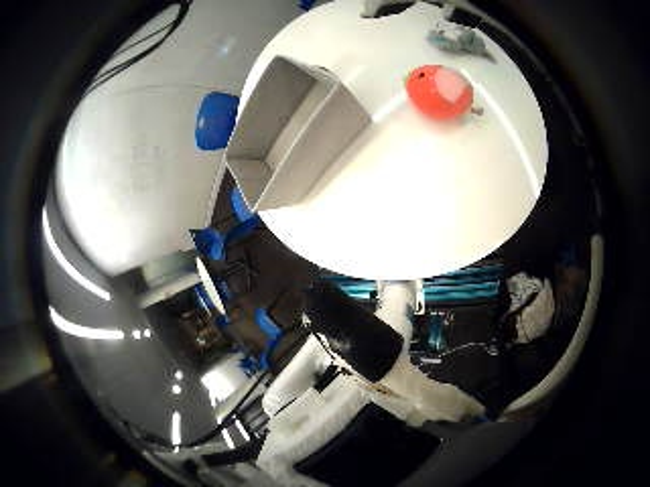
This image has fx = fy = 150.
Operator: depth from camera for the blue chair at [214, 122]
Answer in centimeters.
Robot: 69.4 centimeters.
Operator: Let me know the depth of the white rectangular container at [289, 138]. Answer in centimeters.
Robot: 41.0 centimeters.
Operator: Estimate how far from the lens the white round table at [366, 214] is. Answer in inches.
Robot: 14.2 inches.
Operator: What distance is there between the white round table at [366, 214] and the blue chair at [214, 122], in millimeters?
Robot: 1133 millimeters.
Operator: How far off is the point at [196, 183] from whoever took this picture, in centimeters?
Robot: 207.2 centimeters.
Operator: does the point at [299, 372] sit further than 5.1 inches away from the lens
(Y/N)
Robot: Y.
